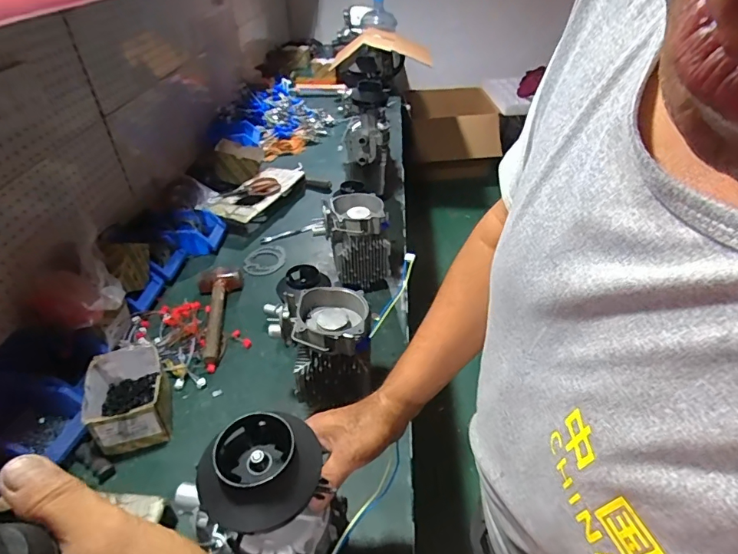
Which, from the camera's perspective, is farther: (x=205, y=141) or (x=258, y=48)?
(x=258, y=48)

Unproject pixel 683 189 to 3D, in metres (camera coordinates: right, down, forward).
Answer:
(0.119, -0.033, 0.169)

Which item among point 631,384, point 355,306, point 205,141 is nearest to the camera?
point 631,384

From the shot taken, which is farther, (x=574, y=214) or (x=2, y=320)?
(x=2, y=320)

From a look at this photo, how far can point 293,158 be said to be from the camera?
170.2cm

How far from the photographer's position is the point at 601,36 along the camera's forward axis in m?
0.247

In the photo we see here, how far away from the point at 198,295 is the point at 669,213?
104.0cm

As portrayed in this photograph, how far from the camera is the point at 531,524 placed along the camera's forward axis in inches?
11.49

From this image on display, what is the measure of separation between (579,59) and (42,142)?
1086 mm

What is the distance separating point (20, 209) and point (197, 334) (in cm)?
42.3

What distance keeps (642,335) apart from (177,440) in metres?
0.772

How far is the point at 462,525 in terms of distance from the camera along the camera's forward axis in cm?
128.9

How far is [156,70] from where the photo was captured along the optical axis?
58.89 inches

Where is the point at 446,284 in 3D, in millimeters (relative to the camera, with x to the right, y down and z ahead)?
(83, 8, 485)

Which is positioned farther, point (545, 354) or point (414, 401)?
point (414, 401)

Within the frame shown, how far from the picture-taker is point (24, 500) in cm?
20.8

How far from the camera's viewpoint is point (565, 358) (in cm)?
24.4

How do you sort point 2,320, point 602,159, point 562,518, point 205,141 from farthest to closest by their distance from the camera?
point 205,141, point 2,320, point 562,518, point 602,159

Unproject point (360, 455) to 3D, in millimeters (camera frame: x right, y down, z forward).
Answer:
(-9, 184, 464)

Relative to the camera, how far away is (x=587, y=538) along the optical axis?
0.724ft

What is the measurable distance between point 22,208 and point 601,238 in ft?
3.486

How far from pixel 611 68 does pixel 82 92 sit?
1261mm

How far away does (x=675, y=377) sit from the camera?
17.2 centimetres
